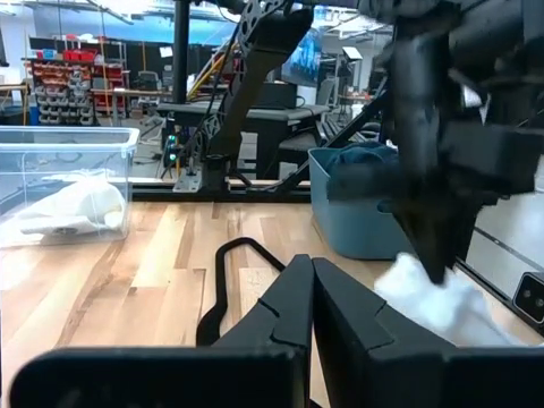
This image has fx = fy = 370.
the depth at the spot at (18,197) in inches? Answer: The camera is 22.4 inches from the spot at (18,197).
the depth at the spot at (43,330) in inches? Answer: The camera is 15.9 inches from the spot at (43,330).
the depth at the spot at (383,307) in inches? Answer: The camera is 2.8 inches from the spot at (383,307).
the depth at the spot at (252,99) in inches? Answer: The camera is 24.3 inches from the spot at (252,99).
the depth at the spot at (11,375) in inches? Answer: The camera is 13.6 inches from the spot at (11,375).
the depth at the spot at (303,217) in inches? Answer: The camera is 29.1 inches from the spot at (303,217).
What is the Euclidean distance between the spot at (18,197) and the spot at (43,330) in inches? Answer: roughly 10.3 inches
